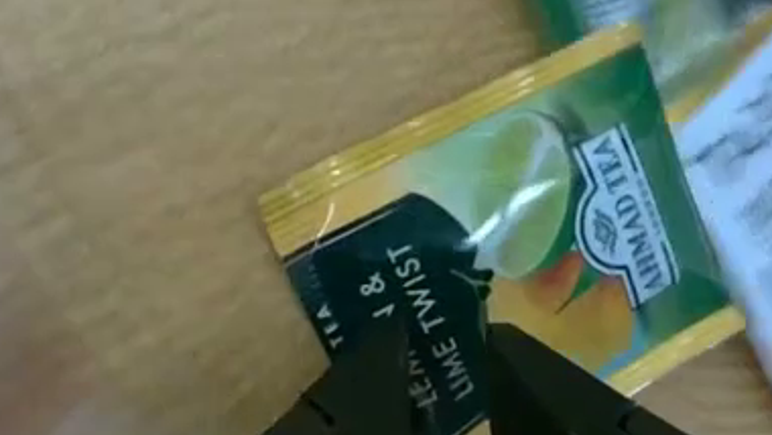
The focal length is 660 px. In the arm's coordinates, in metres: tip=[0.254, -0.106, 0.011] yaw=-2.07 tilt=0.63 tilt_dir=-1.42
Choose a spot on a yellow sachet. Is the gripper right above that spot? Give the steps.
Yellow sachet: at (500, 249)
Where the gripper would land: (445, 346)
Gap right in the picture ~ 0.011 m
Gap up in the picture ~ 0.017 m
Picture right, in the arm's axes = (cos(yaw), sin(yaw)) = (cos(-2.07), sin(-2.07)) = (-0.479, -0.878)
Picture up, in the arm's axes = (-sin(yaw), cos(yaw)) = (0.878, -0.479)
Move = gap right * picture right + gap up * picture up = 0.011 * (-0.479, -0.878) + 0.017 * (0.878, -0.479) = (0.010, -0.018) m
New position = tip + move = (0.254, -0.106) + (0.010, -0.018) = (0.264, -0.124) m
Distance to move = sqrt(0.010**2 + (-0.018)**2) = 0.021 m
Lined up (within 0.02 m)? 0.021 >= 0.02, so no
